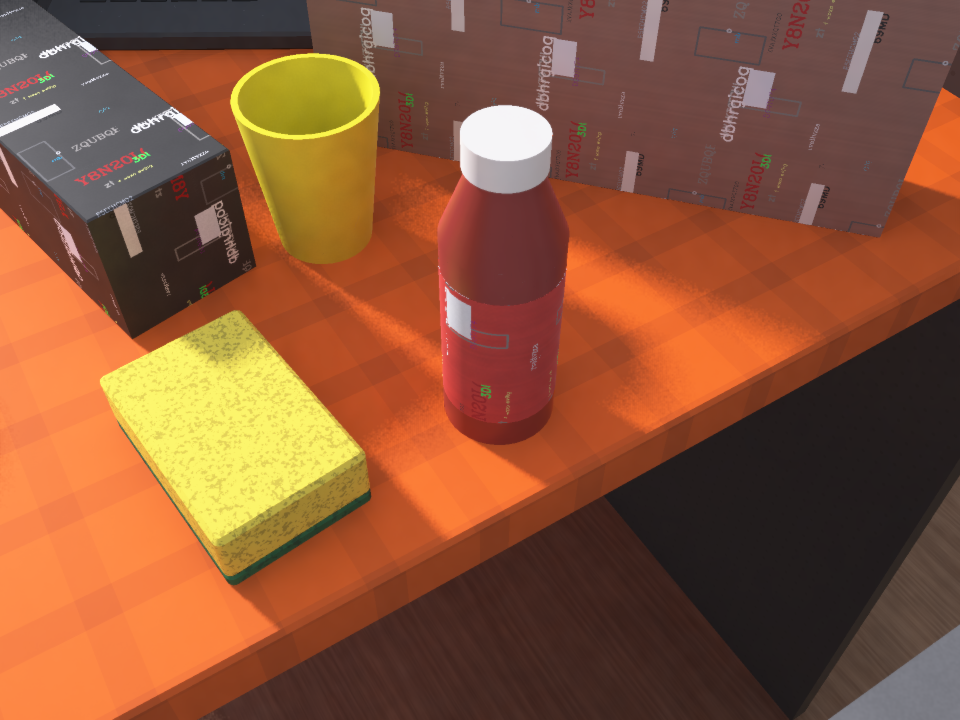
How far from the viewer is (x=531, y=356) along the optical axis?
0.371 metres

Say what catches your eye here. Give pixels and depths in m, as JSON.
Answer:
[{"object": "sponge", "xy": [238, 444], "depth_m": 0.371}]

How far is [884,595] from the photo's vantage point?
1.156m

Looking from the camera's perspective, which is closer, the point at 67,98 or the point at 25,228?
the point at 67,98

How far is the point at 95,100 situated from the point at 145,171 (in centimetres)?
6.2

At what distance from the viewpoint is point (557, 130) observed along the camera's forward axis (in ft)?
1.640

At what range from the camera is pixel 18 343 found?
0.446m

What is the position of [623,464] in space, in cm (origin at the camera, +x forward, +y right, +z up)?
(41.7, 6.1, -4.4)

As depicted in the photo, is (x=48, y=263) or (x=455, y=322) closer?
(x=455, y=322)

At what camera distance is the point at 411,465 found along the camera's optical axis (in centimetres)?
40.3

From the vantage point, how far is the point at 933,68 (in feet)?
1.386

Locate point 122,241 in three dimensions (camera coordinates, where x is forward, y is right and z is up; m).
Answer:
(0.412, -0.150, 0.050)

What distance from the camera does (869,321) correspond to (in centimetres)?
46.0

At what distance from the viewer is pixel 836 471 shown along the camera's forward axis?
815mm

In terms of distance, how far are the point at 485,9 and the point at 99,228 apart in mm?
202

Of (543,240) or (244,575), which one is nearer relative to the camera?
(543,240)

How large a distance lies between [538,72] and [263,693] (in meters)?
0.826

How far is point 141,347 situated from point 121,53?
0.250 meters
